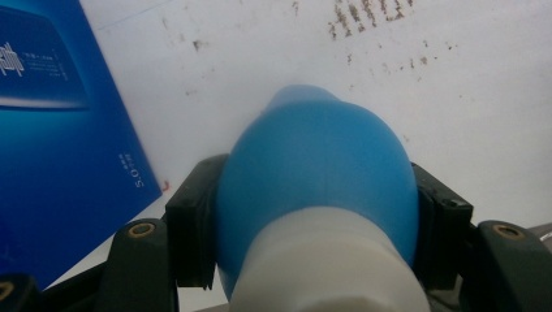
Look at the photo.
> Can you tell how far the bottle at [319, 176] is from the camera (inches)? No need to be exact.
3 in.
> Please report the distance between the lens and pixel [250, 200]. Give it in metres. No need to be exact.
0.07 m.
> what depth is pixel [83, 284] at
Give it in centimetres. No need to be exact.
6 cm.
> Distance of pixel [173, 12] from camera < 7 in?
Nope.
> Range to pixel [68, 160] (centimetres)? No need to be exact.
18 cm.
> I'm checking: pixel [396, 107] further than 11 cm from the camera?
Yep.
